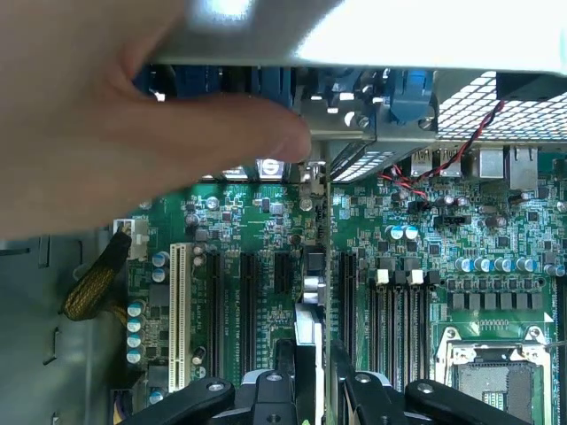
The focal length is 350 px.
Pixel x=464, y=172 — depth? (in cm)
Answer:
21.1
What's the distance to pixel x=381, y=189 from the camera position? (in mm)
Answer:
223
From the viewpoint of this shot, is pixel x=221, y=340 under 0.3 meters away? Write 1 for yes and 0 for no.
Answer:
1
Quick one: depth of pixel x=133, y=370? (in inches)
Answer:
8.3
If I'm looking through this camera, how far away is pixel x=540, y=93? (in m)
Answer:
0.090
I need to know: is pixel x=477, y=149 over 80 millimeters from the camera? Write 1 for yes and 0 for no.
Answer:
1
